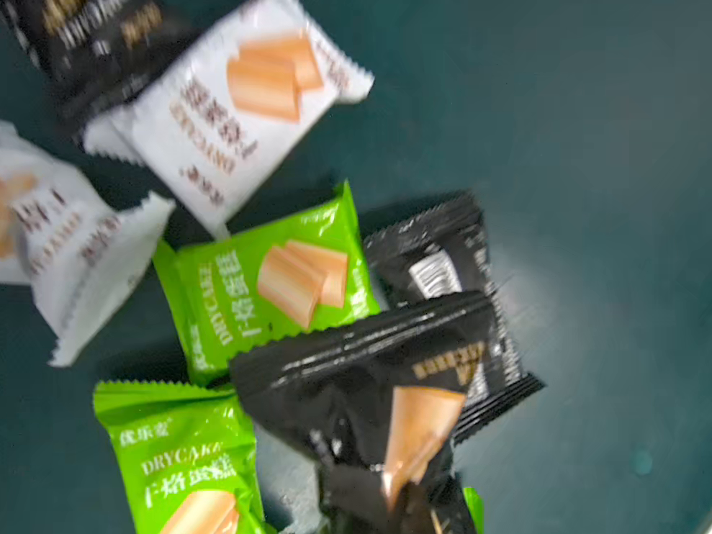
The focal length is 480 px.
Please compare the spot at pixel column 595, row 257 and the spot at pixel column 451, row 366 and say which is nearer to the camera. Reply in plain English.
It looks like the spot at pixel column 451, row 366 is nearer.
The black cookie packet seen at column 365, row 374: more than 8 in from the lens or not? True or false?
False.
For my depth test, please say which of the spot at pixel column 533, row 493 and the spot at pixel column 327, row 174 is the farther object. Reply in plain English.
The spot at pixel column 533, row 493 is further away.
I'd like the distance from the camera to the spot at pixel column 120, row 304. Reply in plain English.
Its depth is about 6.8 in.
